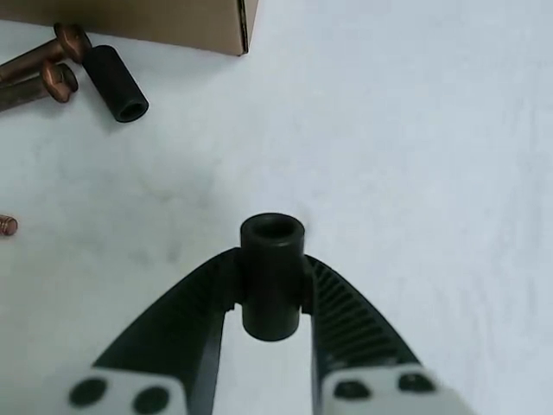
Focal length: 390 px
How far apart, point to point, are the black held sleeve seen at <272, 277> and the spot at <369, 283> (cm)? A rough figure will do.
approx. 8 cm
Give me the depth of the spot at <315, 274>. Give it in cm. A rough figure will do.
approx. 12 cm
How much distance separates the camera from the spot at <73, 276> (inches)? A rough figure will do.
approx. 7 in
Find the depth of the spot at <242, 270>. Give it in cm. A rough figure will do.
approx. 13 cm
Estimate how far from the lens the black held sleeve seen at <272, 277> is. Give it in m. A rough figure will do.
approx. 0.12 m
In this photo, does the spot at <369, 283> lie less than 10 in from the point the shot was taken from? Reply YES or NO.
YES
